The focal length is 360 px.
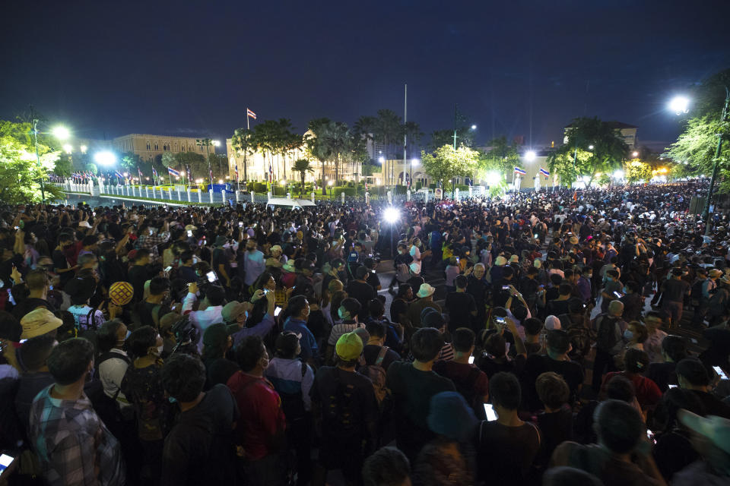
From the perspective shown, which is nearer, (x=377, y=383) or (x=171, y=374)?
(x=171, y=374)

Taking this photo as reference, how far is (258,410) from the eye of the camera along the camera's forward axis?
2656 mm

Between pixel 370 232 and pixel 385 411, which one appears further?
pixel 370 232

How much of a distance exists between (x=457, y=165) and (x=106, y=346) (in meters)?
31.4

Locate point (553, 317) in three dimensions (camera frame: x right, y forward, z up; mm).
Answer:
(2420, 4566, -959)

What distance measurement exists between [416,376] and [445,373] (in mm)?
509

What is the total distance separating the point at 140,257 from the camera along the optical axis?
620 centimetres

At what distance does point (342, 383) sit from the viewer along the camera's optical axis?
112 inches

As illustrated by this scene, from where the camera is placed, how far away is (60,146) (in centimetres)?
2698

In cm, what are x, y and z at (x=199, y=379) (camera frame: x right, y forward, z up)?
(-110, 236, -90)

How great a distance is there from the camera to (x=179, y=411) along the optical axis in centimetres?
275

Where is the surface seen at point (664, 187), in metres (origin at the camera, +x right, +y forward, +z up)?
(41.94, 49.97, 7.73)

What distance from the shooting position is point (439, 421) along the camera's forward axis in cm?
243

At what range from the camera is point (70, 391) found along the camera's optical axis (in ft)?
7.79

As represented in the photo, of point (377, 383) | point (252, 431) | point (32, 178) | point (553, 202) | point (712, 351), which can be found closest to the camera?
point (252, 431)

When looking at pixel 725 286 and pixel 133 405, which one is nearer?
pixel 133 405

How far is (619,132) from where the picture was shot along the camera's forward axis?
4850 centimetres

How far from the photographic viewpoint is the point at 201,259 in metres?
8.07

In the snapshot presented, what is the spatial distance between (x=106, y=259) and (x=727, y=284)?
40.3 ft

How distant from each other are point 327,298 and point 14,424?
3.85 m

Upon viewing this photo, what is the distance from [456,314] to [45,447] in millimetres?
5066

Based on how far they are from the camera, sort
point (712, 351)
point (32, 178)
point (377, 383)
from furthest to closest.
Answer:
point (32, 178) → point (712, 351) → point (377, 383)

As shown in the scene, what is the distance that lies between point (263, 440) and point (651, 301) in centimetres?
1097
